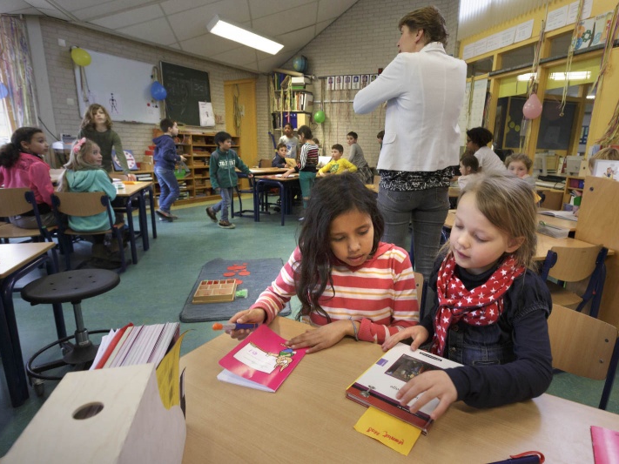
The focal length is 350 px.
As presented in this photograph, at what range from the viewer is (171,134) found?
552 centimetres

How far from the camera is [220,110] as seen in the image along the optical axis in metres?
7.75

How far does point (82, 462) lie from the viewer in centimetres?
32

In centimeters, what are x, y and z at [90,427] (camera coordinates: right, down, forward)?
(-22, 20, 35)

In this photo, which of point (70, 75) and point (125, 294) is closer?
point (125, 294)

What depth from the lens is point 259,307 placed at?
1056 millimetres

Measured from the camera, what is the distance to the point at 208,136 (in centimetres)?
748

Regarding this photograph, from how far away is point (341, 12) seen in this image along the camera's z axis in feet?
24.9

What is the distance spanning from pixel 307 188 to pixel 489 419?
473 cm

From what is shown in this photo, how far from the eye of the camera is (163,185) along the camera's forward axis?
18.0 feet

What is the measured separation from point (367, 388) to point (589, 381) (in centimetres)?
185

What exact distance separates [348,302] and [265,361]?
40 cm

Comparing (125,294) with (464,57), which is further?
(464,57)

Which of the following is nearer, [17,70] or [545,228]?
[545,228]

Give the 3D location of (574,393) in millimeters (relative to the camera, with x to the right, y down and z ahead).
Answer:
(1324, 811, 1809)

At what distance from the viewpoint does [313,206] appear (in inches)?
45.1

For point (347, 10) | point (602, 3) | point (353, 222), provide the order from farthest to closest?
1. point (347, 10)
2. point (602, 3)
3. point (353, 222)

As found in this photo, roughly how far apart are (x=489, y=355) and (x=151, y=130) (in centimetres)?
673

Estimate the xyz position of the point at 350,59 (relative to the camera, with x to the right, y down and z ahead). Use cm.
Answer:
(89, -380, 780)

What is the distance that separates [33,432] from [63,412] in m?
0.03

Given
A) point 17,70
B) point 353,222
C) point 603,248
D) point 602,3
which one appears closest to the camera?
point 353,222

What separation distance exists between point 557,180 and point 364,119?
14.5 ft

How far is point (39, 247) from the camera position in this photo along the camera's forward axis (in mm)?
1711
